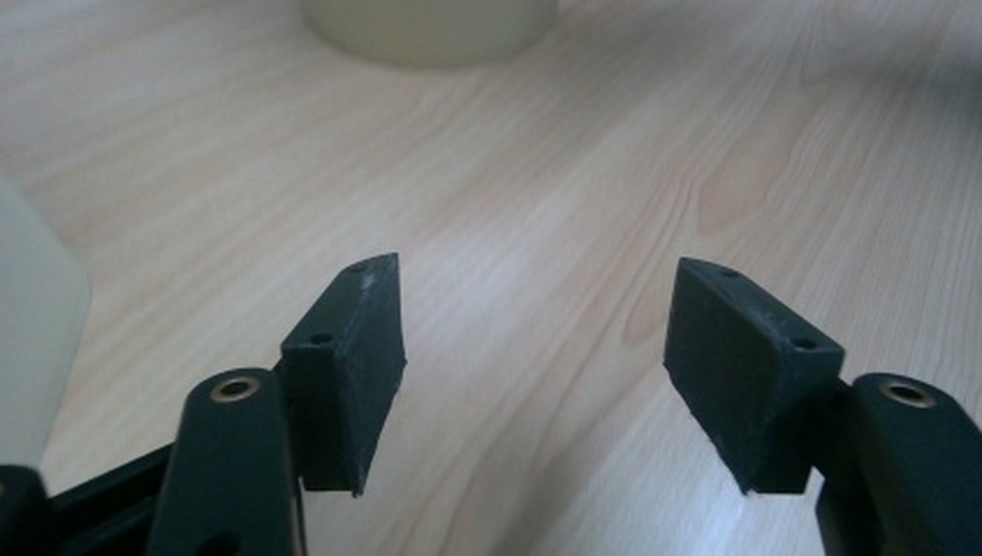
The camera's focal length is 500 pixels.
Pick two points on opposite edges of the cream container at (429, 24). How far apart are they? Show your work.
True span ≈ 10.9 cm
Opposite edges: (318, 33), (543, 33)
Span in pixels = 543 - 318 = 225 px
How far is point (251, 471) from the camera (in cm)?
5.0
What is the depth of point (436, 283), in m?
0.161
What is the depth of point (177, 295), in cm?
15.4
